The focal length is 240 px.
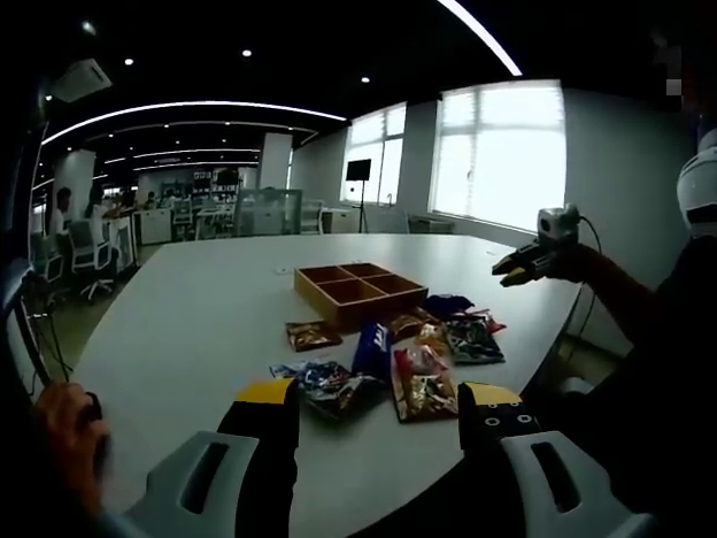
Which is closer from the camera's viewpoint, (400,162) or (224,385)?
(224,385)

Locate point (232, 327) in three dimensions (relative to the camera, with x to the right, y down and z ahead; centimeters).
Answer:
(-20.5, 9.2, 34.5)

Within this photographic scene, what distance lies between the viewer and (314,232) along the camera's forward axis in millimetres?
3405

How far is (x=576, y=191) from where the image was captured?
146.2 cm

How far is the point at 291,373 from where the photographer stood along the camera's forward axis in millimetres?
229

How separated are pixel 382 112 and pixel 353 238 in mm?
3500

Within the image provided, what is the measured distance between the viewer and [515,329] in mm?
394

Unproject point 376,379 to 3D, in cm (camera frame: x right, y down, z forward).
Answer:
(1.7, 11.4, 23.1)

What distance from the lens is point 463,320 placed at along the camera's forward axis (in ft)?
1.215

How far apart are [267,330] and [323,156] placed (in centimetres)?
549.2

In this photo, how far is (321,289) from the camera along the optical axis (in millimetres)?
421

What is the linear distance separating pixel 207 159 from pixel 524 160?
260.04 inches

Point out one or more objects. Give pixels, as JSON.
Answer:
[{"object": "wooden tray", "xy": [360, 293]}]

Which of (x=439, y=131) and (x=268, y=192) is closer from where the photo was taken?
(x=268, y=192)

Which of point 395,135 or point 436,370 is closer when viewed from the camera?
point 436,370

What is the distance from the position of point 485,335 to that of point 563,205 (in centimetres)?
226.7

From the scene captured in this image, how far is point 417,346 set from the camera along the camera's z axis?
0.982 feet

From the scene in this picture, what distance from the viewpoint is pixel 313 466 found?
0.487ft
